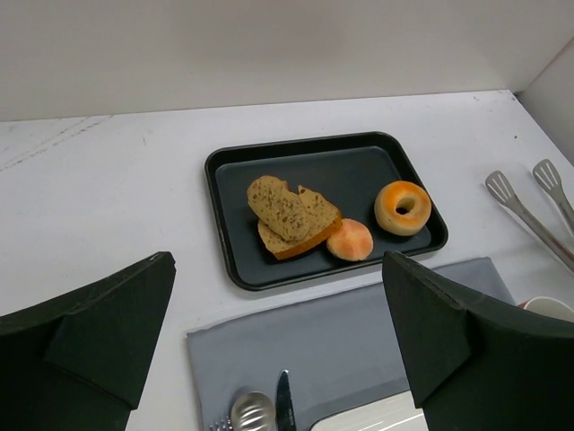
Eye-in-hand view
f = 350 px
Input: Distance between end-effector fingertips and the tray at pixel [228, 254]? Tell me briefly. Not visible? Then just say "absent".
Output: The gap is 33.3 centimetres.
